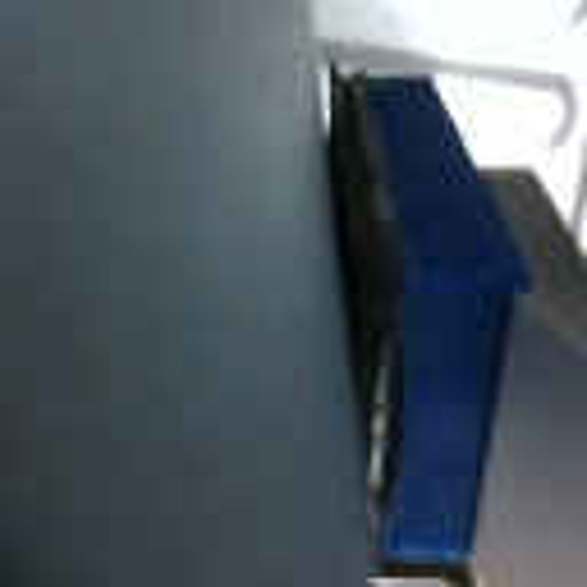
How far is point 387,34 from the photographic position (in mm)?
251

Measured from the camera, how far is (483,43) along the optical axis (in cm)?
25.0

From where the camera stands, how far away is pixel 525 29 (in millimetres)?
249

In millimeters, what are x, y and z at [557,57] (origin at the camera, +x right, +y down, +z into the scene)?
(116, -78, 252)

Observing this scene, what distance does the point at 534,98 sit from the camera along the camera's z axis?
25.5 cm

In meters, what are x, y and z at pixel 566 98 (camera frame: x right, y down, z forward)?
(0.122, -0.065, 0.257)

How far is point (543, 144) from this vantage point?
26.1 cm

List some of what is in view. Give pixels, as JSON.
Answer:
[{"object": "blue cup", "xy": [442, 323]}]

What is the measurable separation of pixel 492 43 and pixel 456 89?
21mm

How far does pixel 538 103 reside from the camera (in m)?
0.26

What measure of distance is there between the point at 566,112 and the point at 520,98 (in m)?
0.02

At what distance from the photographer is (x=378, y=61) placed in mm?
255

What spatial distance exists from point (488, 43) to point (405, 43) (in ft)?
0.12

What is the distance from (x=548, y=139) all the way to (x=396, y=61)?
0.07 meters

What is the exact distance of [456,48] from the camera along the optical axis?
9.87 inches
